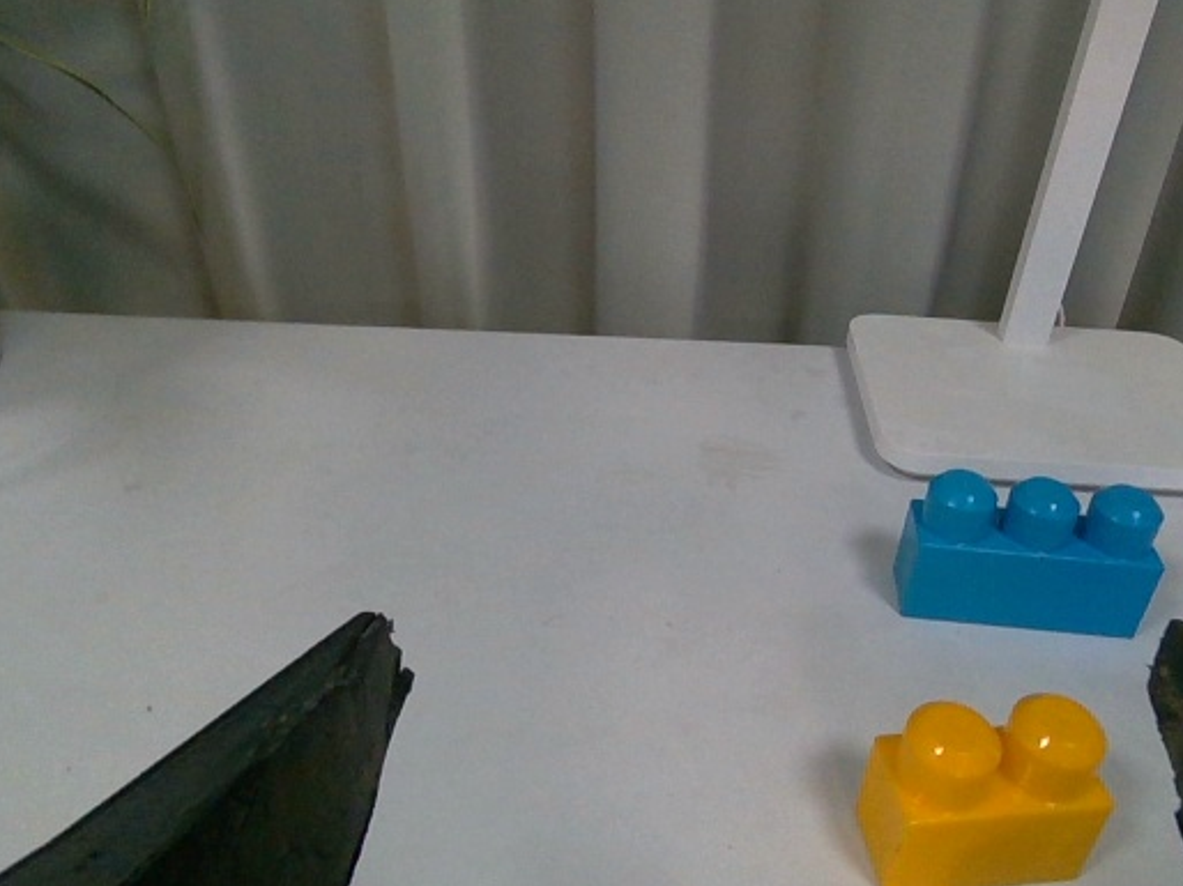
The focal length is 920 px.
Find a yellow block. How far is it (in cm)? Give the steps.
Location: (986, 797)
Edges: (856, 807), (1103, 780)
Span in pixels = √((1103 - 856)² + (807 - 780)²) = 248 px
Real span ≈ 7.2 cm
Depth = focal length · real span / span in pixels = 920 · 7.2 / 248 = 26.7 cm
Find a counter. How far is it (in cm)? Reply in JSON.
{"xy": [523, 560], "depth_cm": 40.0}
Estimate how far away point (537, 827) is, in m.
0.287
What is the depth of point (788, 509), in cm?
44.1
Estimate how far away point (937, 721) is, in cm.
25.5
